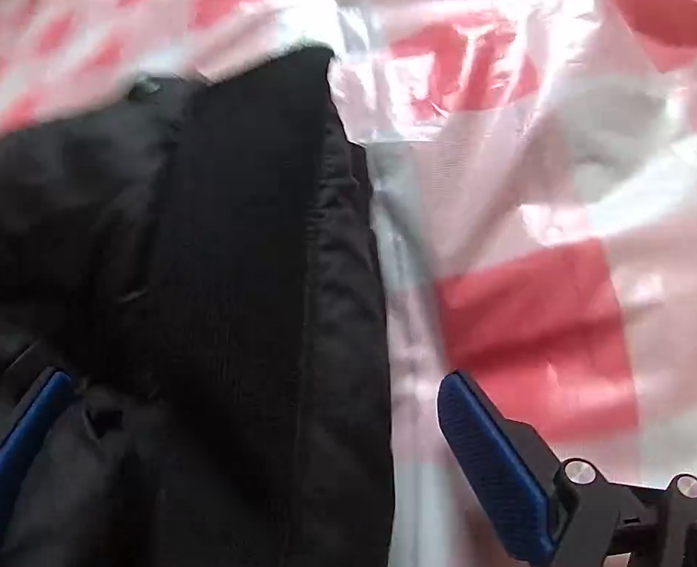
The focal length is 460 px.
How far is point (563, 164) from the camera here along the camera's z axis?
0.13m

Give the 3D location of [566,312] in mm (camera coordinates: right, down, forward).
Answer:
(58, 8, 112)

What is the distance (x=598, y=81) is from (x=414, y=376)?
4.52 inches

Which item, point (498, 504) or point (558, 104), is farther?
point (558, 104)

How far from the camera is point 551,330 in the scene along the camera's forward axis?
0.11m

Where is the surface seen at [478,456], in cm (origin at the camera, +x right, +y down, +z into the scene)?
(2.8, 3.6, 8.9)

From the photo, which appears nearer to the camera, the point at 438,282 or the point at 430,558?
the point at 430,558

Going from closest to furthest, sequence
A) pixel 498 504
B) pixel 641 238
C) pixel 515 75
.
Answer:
pixel 498 504, pixel 641 238, pixel 515 75

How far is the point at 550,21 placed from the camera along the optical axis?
5.69 inches

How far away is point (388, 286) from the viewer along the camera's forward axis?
0.436ft

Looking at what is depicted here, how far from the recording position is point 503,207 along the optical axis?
12.9cm

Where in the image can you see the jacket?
(240, 245)

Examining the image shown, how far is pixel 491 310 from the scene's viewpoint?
4.70 inches

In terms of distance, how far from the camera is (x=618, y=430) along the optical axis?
0.10 m

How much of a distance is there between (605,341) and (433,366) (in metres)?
0.05

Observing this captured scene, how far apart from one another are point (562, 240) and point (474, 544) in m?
0.08

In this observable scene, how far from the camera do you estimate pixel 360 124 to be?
160mm

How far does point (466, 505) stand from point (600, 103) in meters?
0.12
